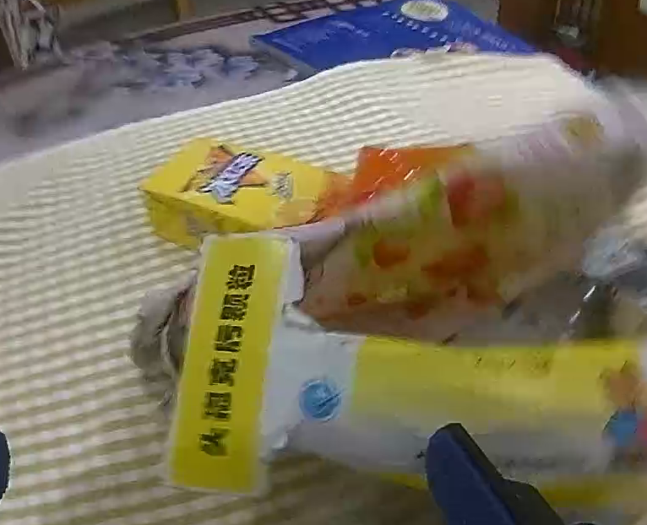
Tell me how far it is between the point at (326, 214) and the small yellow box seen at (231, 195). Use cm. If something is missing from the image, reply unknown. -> Around 5.4 cm
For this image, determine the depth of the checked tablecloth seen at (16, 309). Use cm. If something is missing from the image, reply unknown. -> Around 25.8 cm
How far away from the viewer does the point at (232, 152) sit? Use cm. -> Around 29.2 cm
